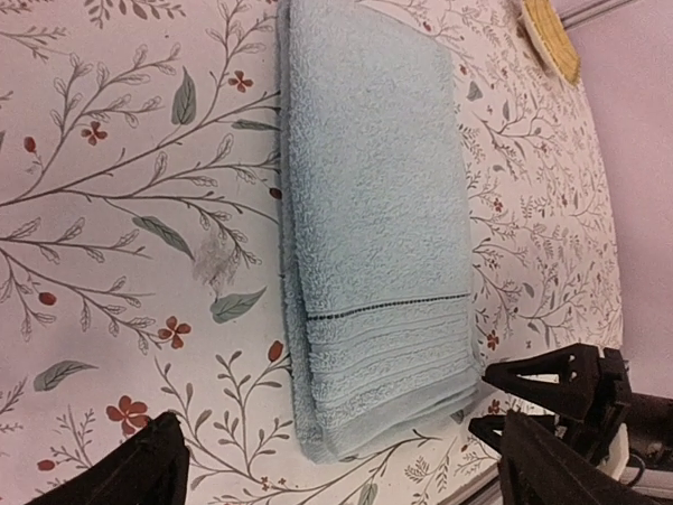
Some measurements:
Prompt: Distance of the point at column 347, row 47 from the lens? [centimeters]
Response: 23.1 cm

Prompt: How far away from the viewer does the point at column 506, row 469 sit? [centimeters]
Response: 8.5 cm

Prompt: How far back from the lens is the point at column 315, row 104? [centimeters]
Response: 21.0 cm

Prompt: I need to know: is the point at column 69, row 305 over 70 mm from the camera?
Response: yes

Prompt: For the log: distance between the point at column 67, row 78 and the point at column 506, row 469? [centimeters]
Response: 23.8 cm

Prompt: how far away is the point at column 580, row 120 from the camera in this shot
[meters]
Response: 0.539 m

